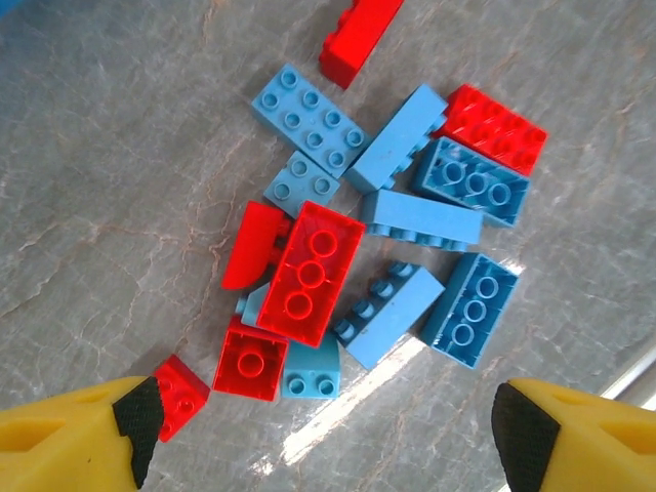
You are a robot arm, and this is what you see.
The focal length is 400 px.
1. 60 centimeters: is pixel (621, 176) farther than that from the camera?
nope
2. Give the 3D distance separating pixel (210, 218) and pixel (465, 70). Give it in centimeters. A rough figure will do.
19
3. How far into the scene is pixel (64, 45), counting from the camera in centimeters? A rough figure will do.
22
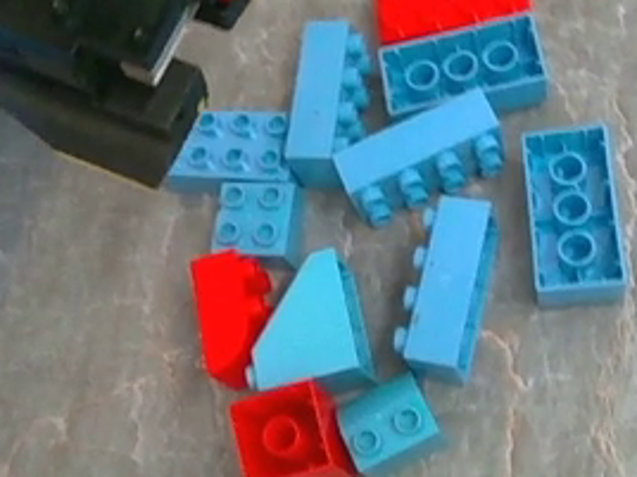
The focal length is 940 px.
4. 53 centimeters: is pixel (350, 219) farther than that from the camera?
nope
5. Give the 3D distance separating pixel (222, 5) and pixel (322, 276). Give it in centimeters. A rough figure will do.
14
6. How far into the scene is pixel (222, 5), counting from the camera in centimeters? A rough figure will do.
24
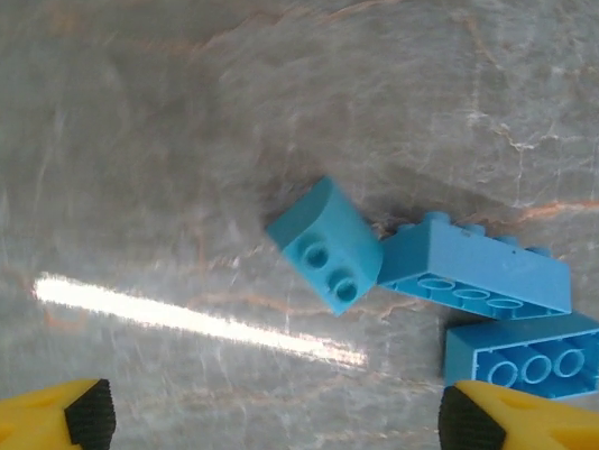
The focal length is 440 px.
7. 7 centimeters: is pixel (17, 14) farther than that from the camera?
yep
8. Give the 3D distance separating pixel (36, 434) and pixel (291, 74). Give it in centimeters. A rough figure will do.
13
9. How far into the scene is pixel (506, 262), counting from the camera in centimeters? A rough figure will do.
16
